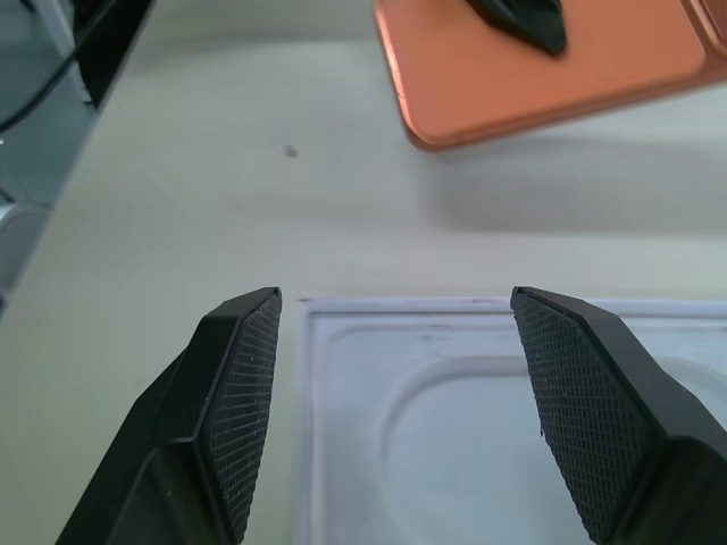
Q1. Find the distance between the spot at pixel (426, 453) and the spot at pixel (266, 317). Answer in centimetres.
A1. 7.5

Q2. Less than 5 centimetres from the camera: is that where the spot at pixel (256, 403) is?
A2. nope

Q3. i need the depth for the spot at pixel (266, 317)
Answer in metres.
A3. 0.089

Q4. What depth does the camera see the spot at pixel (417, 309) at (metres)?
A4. 0.162

